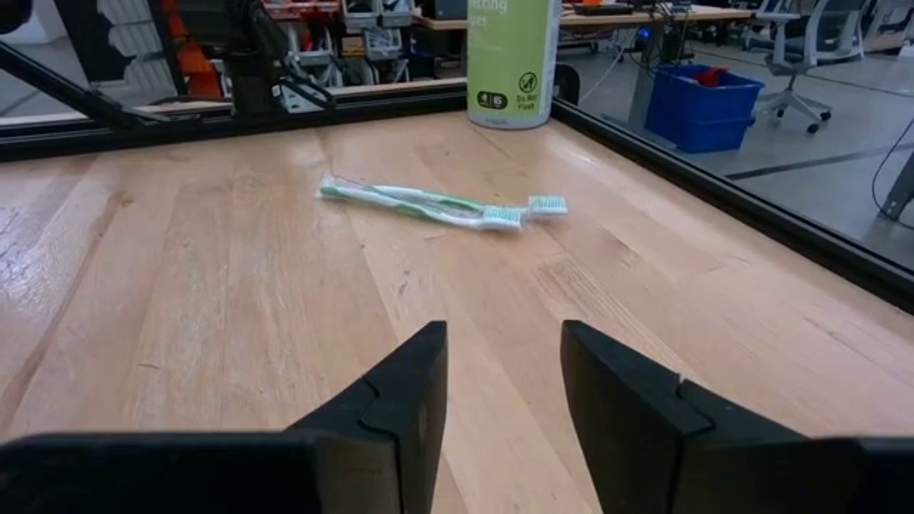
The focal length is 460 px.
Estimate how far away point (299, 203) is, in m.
0.405
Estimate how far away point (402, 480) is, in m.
0.060
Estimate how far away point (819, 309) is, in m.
0.288
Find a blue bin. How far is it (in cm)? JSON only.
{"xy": [700, 114], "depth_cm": 248.5}
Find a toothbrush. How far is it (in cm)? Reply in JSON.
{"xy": [503, 219], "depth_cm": 36.8}
